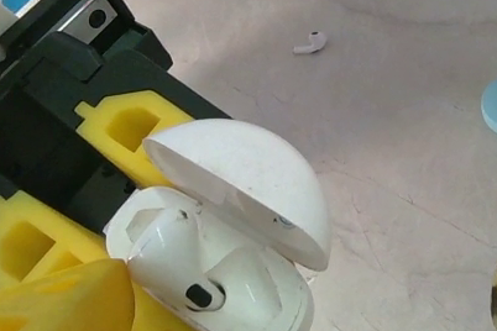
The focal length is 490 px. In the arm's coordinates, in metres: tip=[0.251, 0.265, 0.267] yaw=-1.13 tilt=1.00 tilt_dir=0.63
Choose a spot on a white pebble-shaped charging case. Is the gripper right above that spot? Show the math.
White pebble-shaped charging case: at (242, 211)
Spot straight below the gripper: (315, 286)
Gap right in the picture ≈ -0.014 m
Gap up in the picture ≈ 0.014 m
Picture right, in the arm's axes = (cos(yaw), sin(yaw)) = (cos(-1.13), sin(-1.13)) = (0.427, -0.904)
Picture up, in the arm's axes = (-sin(yaw), cos(yaw)) = (0.904, 0.427)
Move = gap right * picture right + gap up * picture up = -0.014 * (0.427, -0.904) + 0.014 * (0.904, 0.427) = (0.007, 0.019) m
Goal = tip + move = (0.251, 0.265) + (0.007, 0.019) = (0.258, 0.284) m
Distance to move = sqrt(0.007^2 + 0.019^2) = 0.02025 m
Lined up (within 0.02 m)? 0.02025 >= 0.02, so no
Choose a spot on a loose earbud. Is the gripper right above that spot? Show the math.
Loose earbud: at (314, 45)
Spot straight below the gripper: (315, 286)
Gap right in the picture ≈ -0.067 m
Gap up in the picture ≈ 0.237 m
Picture right, in the arm's axes = (cos(yaw), sin(yaw)) = (cos(-1.13), sin(-1.13)) = (0.427, -0.904)
Picture up, in the arm's axes = (-sin(yaw), cos(yaw)) = (0.904, 0.427)
Move = gap right * picture right + gap up * picture up = -0.067 * (0.427, -0.904) + 0.237 * (0.904, 0.427) = (0.186, 0.162) m
Goal = tip + move = (0.251, 0.265) + (0.186, 0.162) = (0.437, 0.427) m
Distance to move = sqrt(0.186^2 + 0.162^2) = 0.247 m
Lined up (within 0.02 m)? 0.247 >= 0.02, so no
